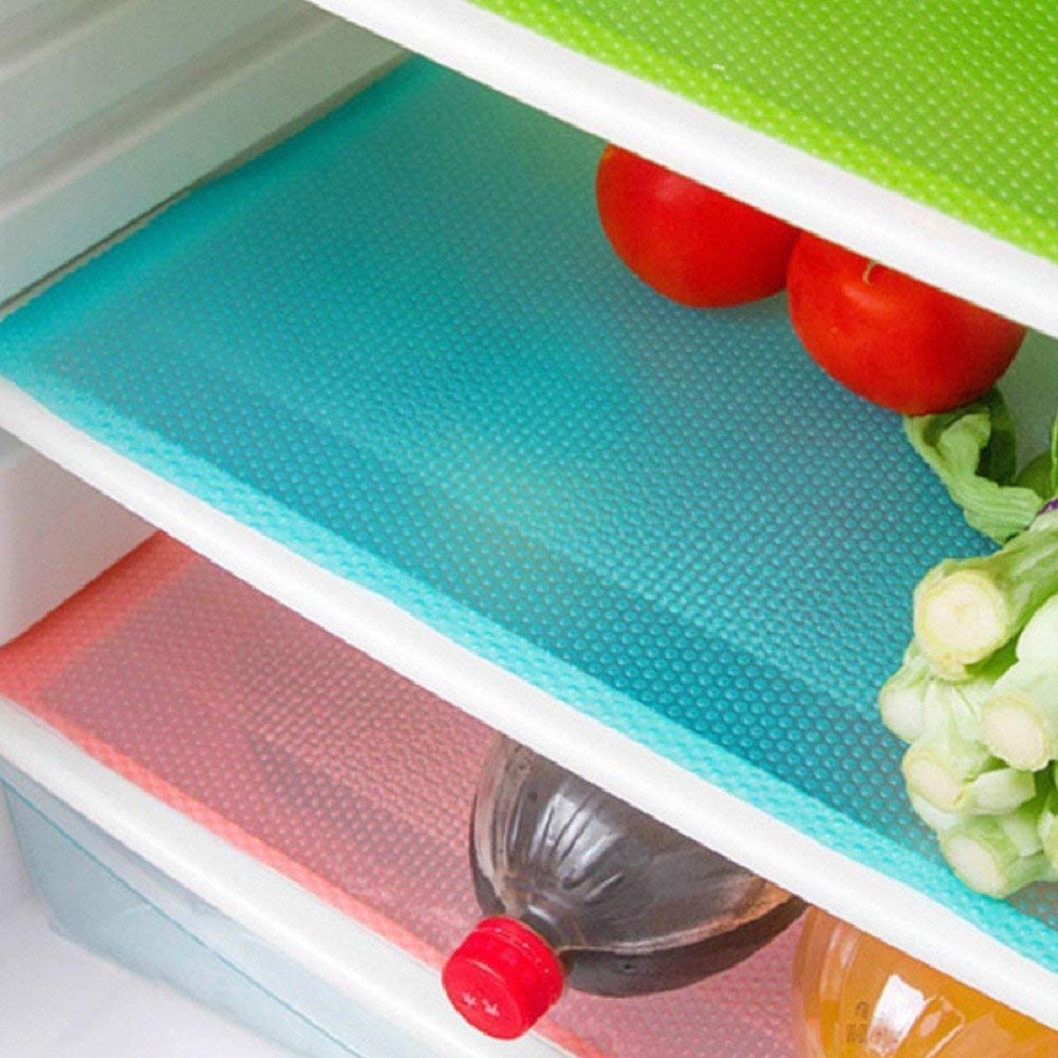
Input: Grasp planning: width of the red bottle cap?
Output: 3.1 cm
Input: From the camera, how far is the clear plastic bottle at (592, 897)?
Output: 69.8 cm
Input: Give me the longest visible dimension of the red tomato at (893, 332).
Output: 6.0 cm
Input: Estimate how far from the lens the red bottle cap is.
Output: 64.8 cm
